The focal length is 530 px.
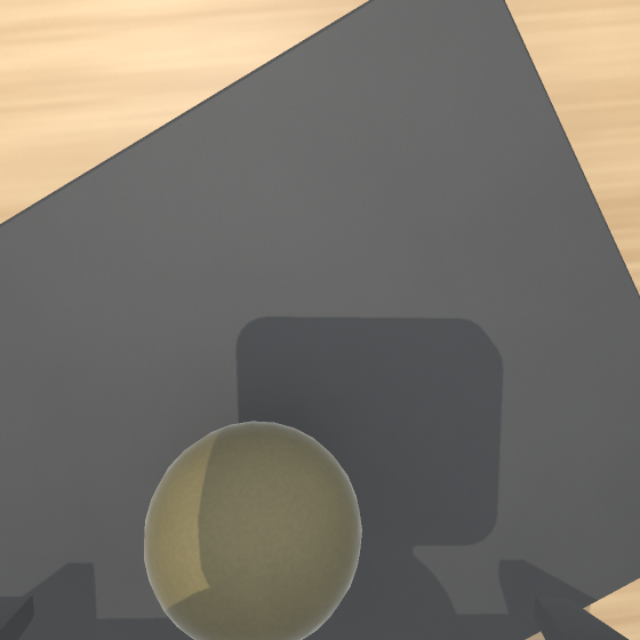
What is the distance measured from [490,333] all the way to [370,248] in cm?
3.5

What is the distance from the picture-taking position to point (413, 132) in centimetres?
11.6

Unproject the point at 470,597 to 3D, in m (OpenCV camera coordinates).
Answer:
(0.039, 0.072, 0.137)

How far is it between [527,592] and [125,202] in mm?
138

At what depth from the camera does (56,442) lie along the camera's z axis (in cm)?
12.4

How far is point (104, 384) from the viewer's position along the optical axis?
12.2 cm

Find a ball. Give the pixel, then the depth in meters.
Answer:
(253, 535), 0.087 meters

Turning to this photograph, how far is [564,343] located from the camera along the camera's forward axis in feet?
0.414

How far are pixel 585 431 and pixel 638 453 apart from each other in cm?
1.5

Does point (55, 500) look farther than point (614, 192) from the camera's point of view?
No

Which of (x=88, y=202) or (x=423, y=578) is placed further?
(x=423, y=578)

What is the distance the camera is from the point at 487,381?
0.127 metres

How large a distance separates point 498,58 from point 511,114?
12 millimetres

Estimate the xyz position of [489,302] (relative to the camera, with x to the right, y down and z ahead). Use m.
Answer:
(0.039, -0.004, 0.123)

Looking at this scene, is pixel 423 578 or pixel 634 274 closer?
pixel 423 578

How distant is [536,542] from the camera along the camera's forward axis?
13.5 centimetres

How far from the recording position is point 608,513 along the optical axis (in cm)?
13.5

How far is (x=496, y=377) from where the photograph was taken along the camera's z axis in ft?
0.416

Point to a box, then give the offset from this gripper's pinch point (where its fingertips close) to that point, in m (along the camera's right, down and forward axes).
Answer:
[344,313], offset (0.012, -0.056, 0.020)
